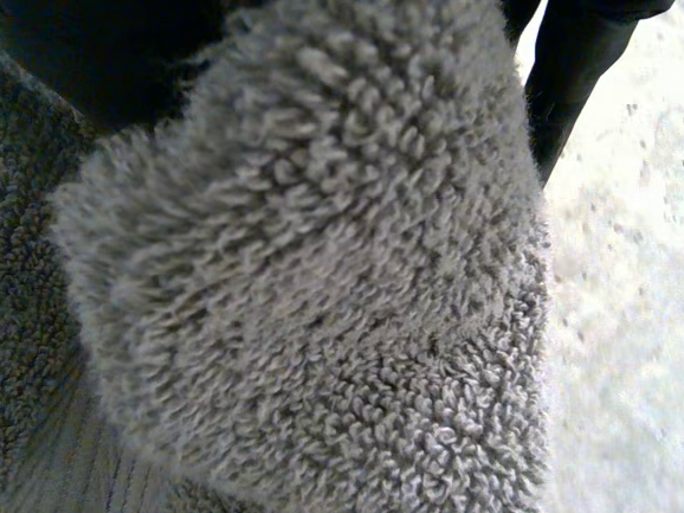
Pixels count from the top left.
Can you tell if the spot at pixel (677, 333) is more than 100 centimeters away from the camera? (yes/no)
No.
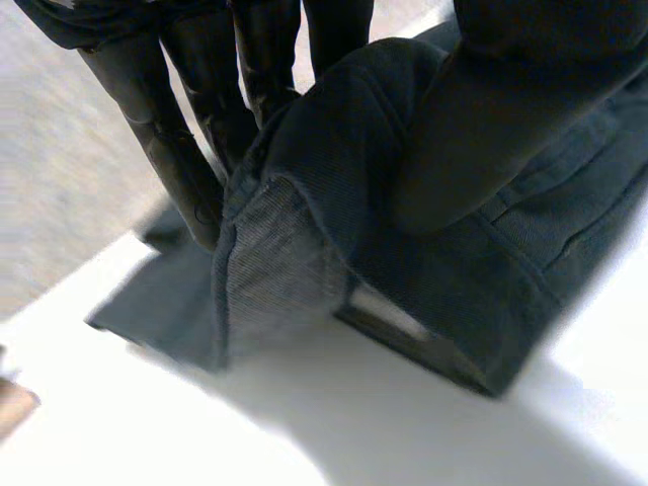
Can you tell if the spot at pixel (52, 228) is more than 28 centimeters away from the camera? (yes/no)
Yes.
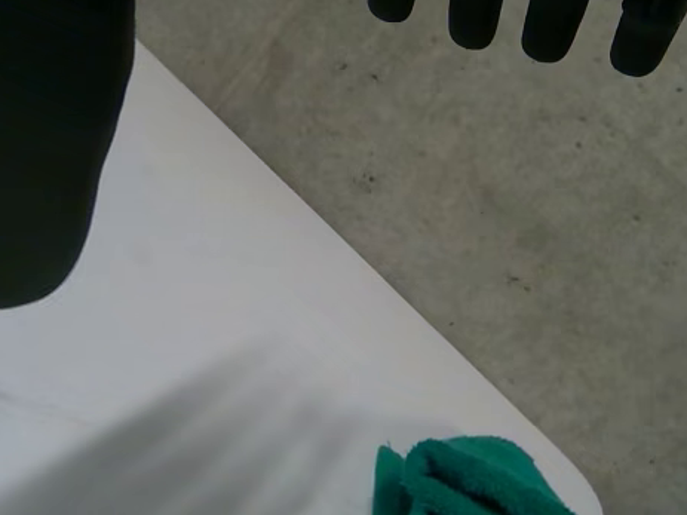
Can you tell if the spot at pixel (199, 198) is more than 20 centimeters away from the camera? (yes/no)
Yes.
